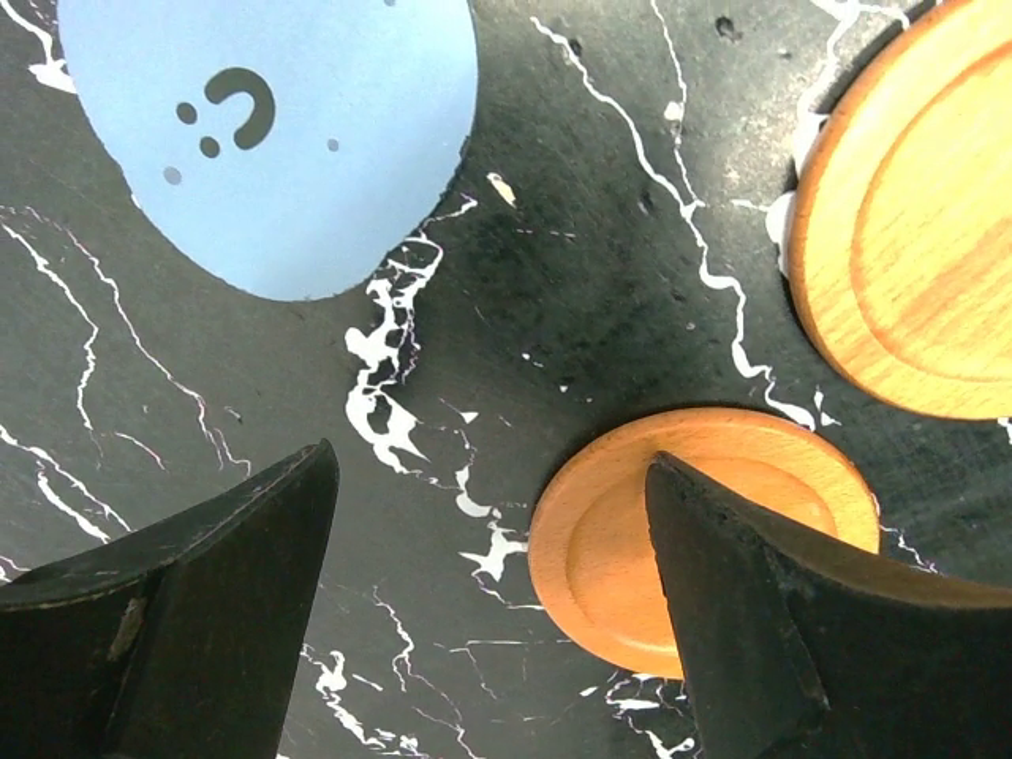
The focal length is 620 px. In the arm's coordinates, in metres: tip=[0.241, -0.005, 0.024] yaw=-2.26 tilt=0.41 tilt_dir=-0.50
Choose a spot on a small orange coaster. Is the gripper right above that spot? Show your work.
Small orange coaster: pixel (633, 546)
Going straight down, the gripper lands at: (491, 437)
Gap right in the picture ≈ 0.038 m
Gap up in the picture ≈ -0.027 m
Picture right, in the arm's axes = (cos(yaw), sin(yaw)) = (cos(-2.26), sin(-2.26)) = (-0.636, -0.772)
Picture up, in the arm's axes = (-sin(yaw), cos(yaw)) = (0.772, -0.636)
Move = gap right · picture right + gap up · picture up = 0.038 · (-0.636, -0.772) + (-0.027) · (0.772, -0.636) = (-0.045, -0.012) m
Target = tip + move = (0.241, -0.005) + (-0.045, -0.012) = (0.196, -0.017) m
Length of the move = √((-0.045)² + (-0.012)²) = 0.047 m
Lined up (within 0.02 m)? 0.047 ≥ 0.02, so no
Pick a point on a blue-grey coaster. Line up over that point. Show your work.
Blue-grey coaster: pixel (269, 143)
Going straight down, the gripper lands at: (491, 437)
Gap right in the picture ≈ -0.046 m
Gap up in the picture ≈ 0.071 m
Picture right, in the arm's axes = (cos(yaw), sin(yaw)) = (cos(-2.26), sin(-2.26)) = (-0.636, -0.772)
Picture up, in the arm's axes = (-sin(yaw), cos(yaw)) = (0.772, -0.636)
Move = gap right · picture right + gap up · picture up = -0.046 · (-0.636, -0.772) + 0.071 · (0.772, -0.636) = (0.084, -0.010) m
Target = tip + move = (0.241, -0.005) + (0.084, -0.010) = (0.325, -0.015) m
Length of the move = √(0.084² + (-0.010)²) = 0.085 m
Lined up already (within 0.02 m)? 0.085 ≥ 0.02, so no
